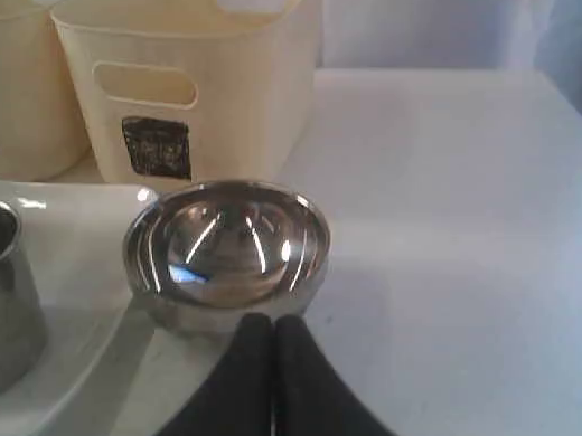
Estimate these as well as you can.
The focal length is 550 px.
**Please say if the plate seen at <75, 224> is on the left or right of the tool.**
Left.

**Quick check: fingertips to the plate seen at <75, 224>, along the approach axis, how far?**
Roughly 29.7 cm.

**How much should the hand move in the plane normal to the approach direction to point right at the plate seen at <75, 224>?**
Left: 14.6 cm, then down: 9.3 cm.

